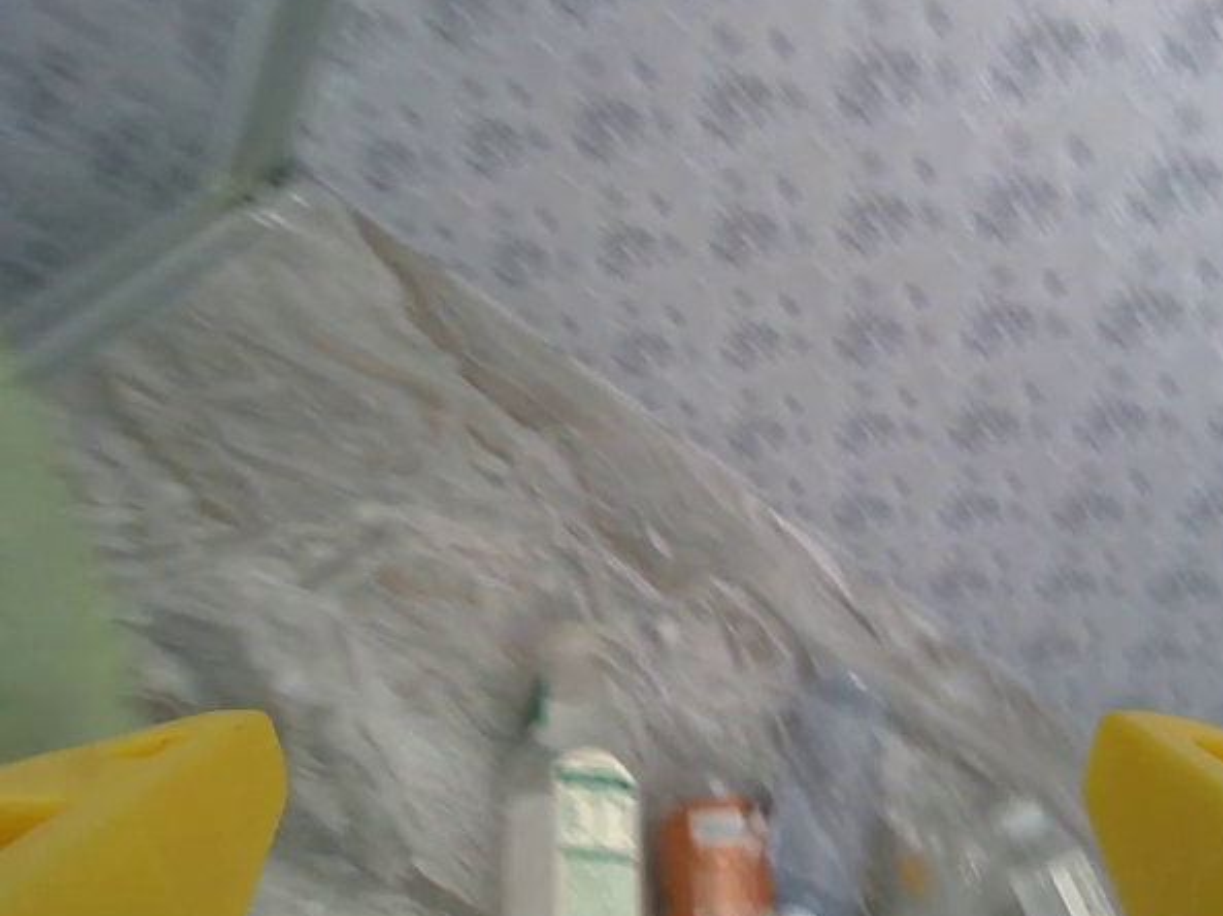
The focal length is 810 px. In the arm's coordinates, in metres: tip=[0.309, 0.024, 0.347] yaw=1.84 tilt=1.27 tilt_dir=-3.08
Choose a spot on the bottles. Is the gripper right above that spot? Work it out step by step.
Bottles: at (566, 853)
Going straight down, the gripper lands: below the image
Offset right in the image ≈ 0.118 m
Offset up in the image ≈ 0.077 m
Image right, in the arm's axes = (cos(yaw), sin(yaw)) = (cos(1.84), sin(1.84)) = (-0.266, 0.964)
Image up, in the arm's axes = (-sin(yaw), cos(yaw)) = (-0.964, -0.266)
Move = offset right * image right + offset up * image up = 0.118 * (-0.266, 0.964) + 0.077 * (-0.964, -0.266) = (-0.106, 0.093) m
Target = tip + move = (0.309, 0.024) + (-0.106, 0.093) = (0.203, 0.117) m
Distance to move = sqrt((-0.106)^2 + 0.093^2) = 0.141 m
Lined up (within 0.02 m)? 0.141 >= 0.02, so no
